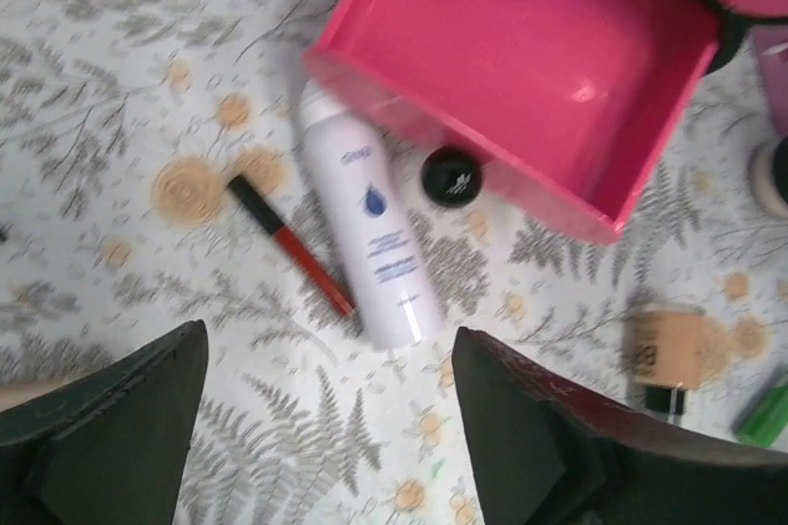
Considering the green cylinder and the white tube near [383, 262], the one nearest the gripper tips turns out to be the white tube.
